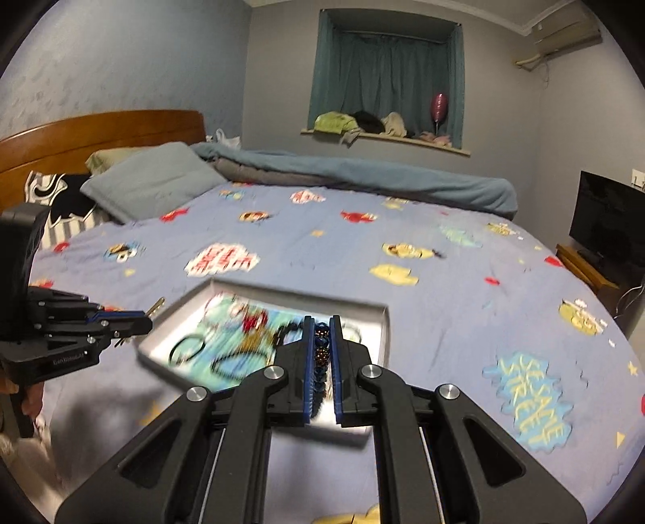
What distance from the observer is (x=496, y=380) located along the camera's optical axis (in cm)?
22.7

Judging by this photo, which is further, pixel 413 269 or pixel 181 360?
pixel 413 269

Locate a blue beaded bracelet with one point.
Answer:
(321, 348)

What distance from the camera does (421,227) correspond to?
2.430 ft

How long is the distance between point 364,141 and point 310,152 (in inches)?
21.10

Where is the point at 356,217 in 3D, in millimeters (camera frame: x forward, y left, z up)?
(806, -122, 154)

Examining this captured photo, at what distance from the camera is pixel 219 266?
1.599 feet

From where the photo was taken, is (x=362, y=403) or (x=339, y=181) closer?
(x=362, y=403)

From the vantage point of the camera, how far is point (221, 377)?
0.251 metres

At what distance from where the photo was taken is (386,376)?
7.5 centimetres

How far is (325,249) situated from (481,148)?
2190 millimetres

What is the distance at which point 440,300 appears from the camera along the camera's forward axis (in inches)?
15.40

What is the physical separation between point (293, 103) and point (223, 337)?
2.394 meters

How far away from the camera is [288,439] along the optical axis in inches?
7.31

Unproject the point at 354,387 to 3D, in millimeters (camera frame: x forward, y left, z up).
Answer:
(74, -11, -40)

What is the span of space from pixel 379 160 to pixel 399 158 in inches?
7.27

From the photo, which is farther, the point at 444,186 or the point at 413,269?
the point at 444,186

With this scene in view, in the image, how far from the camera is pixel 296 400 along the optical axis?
0.069m
